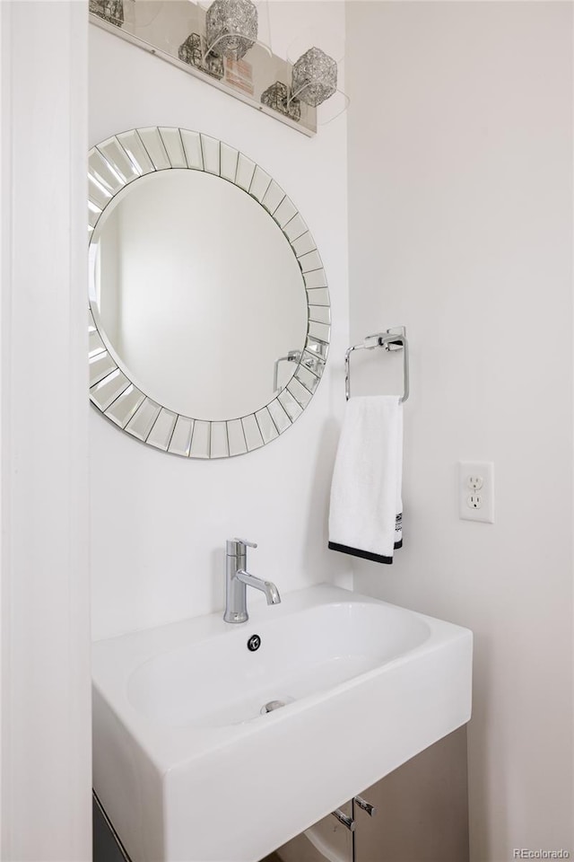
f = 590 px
* **length estimate for the white towel at (369, 479):** 0.4 meters.
* **the white outlet cover plate depth estimate:** 1.2 meters.
* **camera range to the dark trim on towel at (364, 552):** 1.3 meters.
